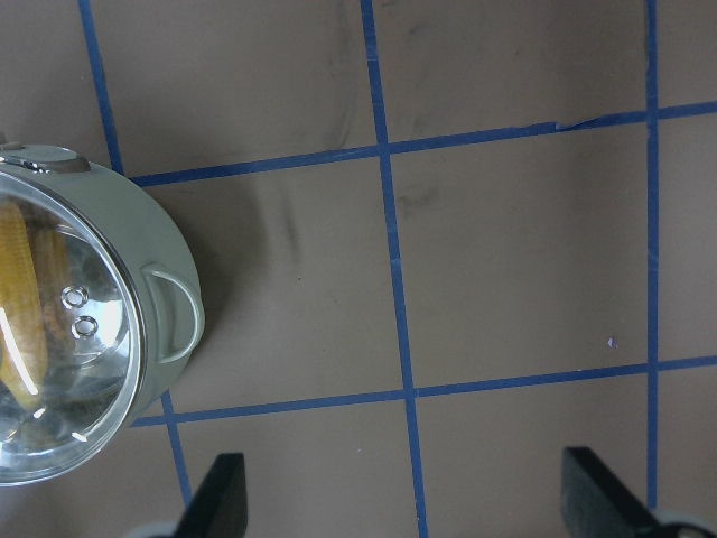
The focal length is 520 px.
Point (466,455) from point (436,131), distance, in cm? Looks like 32 cm.
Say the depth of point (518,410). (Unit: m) Looks like 0.52 m.
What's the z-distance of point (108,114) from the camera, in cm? 46 cm from the camera.
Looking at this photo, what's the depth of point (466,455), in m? About 0.53 m from the camera.
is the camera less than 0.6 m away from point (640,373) yes
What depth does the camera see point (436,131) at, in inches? It's 18 in away.
